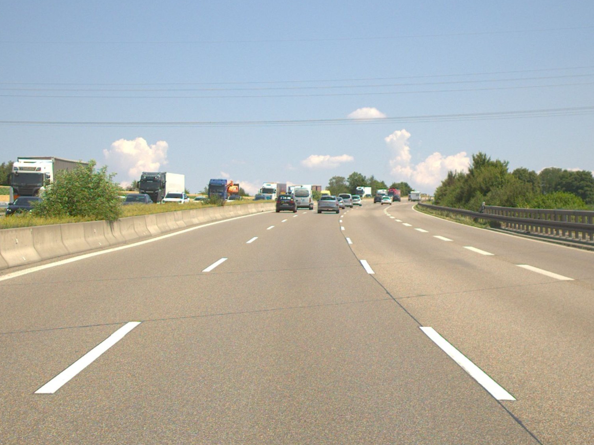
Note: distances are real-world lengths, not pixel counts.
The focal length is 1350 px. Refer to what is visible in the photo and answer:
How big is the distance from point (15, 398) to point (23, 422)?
1.19 m

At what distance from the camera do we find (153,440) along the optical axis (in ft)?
28.0

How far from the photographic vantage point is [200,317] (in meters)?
17.5

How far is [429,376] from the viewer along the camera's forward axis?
11717 mm

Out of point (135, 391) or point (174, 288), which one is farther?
point (174, 288)

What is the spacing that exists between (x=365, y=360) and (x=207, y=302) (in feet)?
24.4

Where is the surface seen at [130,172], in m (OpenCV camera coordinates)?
(-5.45, -1.63, 44.11)

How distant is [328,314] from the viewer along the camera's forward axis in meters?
18.0

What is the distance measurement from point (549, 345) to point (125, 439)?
271 inches

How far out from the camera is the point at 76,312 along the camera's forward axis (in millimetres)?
18024

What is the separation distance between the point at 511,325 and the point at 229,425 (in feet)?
27.2

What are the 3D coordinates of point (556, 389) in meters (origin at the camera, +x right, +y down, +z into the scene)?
(2.12, 1.36, 11.07)

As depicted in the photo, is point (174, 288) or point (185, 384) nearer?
point (185, 384)

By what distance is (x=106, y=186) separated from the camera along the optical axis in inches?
1722

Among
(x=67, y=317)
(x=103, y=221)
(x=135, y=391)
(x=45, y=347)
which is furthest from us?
(x=103, y=221)

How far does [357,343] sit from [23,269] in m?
14.4

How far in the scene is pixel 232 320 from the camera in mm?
17055

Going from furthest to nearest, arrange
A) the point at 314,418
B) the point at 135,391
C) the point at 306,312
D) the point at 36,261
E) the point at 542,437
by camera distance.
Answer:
1. the point at 36,261
2. the point at 306,312
3. the point at 135,391
4. the point at 314,418
5. the point at 542,437

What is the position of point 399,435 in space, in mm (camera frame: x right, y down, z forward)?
(672, 1383, 8840)

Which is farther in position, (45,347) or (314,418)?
(45,347)

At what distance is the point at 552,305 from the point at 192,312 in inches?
214

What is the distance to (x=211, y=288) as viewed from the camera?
23.2 meters

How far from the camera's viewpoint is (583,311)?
1905 centimetres
